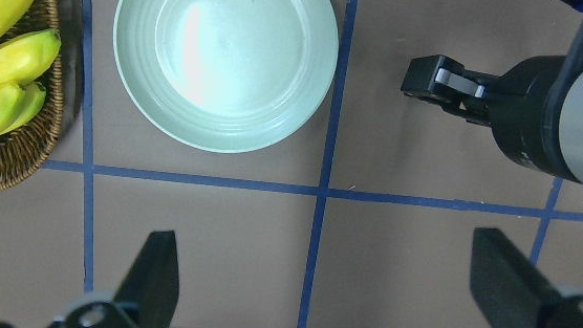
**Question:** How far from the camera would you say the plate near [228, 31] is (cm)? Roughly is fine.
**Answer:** 44 cm

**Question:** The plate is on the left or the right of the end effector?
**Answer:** Left

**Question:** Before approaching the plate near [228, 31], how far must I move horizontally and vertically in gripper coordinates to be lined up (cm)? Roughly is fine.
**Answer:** 7 cm left and 6 cm up

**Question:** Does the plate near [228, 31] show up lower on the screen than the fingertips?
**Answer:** No

